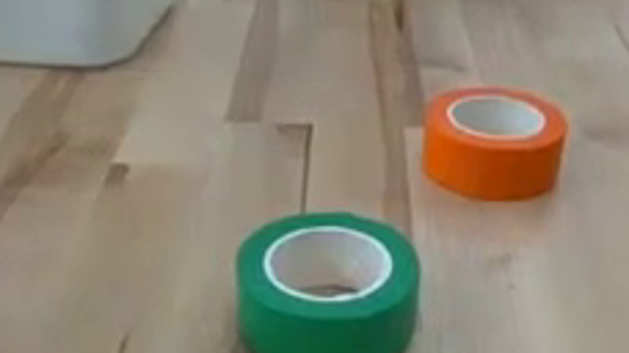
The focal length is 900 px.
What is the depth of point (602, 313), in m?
0.319
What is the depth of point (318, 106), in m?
0.453
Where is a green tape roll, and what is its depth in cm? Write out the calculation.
Pixel: (324, 266)
Edge pixels: (238, 295), (417, 295)
Size in the image = 417 - 238 = 179 px
Actual size ~ 5.7 cm
Distance from the camera = focal length * actual size / size in the image = 900 * 5.7 / 179 = 28.7 cm
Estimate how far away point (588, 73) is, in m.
0.500
